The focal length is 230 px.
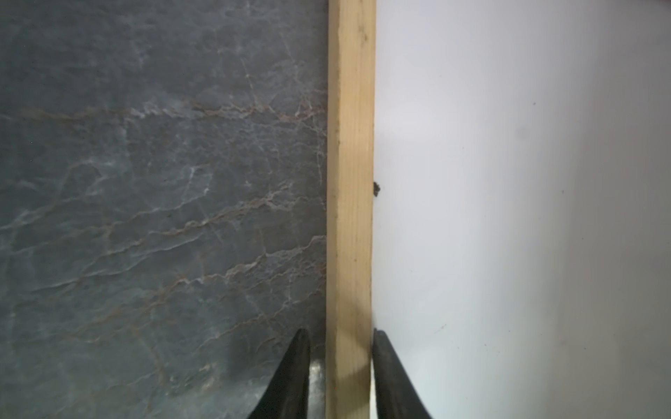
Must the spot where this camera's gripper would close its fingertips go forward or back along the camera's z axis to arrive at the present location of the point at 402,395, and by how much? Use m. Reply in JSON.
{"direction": "back", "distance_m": 0.032}

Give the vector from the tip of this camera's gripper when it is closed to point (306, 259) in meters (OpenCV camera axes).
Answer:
(-0.015, -0.030, 0.007)

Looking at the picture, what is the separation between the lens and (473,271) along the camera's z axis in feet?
0.387

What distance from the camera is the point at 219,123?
0.092 meters

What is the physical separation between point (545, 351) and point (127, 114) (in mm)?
228

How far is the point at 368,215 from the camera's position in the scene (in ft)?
0.287

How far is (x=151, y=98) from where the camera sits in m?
0.086

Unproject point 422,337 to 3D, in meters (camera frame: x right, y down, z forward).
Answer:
(0.039, 0.060, 0.115)

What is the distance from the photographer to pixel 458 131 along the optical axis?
0.112m

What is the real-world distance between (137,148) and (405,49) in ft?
0.377

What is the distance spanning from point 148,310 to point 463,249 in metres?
0.137

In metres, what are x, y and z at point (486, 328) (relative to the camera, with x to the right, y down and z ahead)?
(0.075, 0.059, 0.122)

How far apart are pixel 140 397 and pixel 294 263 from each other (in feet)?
0.237

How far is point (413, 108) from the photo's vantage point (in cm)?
10.6

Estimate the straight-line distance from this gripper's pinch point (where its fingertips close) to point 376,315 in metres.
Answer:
0.023

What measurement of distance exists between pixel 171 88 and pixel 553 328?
8.65 inches

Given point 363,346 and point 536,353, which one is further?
point 536,353

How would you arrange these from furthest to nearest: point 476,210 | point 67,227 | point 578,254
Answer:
1. point 578,254
2. point 476,210
3. point 67,227

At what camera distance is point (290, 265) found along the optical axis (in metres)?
0.100

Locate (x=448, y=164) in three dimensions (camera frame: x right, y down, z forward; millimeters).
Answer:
(50, -19, 111)

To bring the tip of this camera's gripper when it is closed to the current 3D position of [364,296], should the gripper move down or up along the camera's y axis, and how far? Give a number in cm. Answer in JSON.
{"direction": "up", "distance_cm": 2.0}

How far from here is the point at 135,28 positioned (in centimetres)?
8.4

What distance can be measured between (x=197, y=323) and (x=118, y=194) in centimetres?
5.4

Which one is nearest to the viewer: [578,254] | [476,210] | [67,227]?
[67,227]

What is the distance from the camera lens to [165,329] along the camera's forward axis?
0.292 ft

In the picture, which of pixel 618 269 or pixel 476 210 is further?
pixel 618 269

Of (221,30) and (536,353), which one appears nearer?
(221,30)
